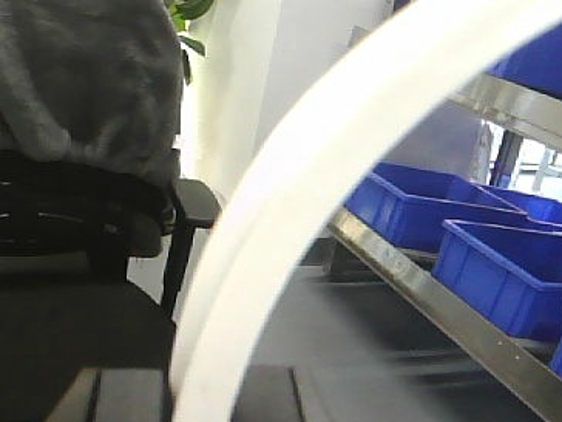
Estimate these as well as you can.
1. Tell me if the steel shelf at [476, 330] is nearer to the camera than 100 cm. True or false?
False.
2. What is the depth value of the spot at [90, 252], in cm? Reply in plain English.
The spot at [90, 252] lies at roughly 160.4 cm from the camera.
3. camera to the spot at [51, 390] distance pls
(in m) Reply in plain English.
The estimated depth of the spot at [51, 390] from the camera is 1.208 m.
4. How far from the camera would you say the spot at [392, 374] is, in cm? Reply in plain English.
The estimated depth of the spot at [392, 374] from the camera is 226.4 cm.
